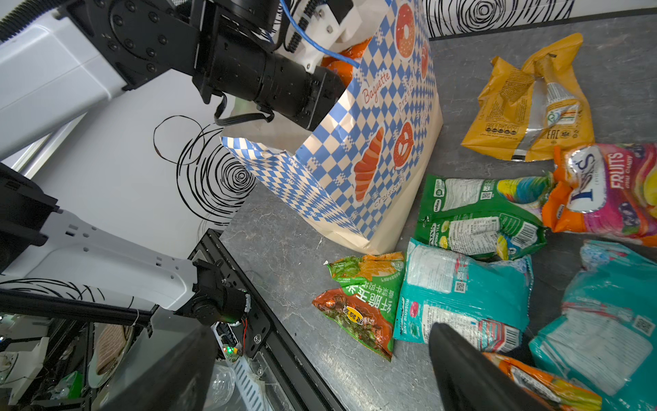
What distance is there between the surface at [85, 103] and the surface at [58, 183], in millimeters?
461
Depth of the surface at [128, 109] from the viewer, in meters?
0.518
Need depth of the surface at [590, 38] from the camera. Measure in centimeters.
37.4
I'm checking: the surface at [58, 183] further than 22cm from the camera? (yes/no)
Yes.
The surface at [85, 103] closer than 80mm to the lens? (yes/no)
No.
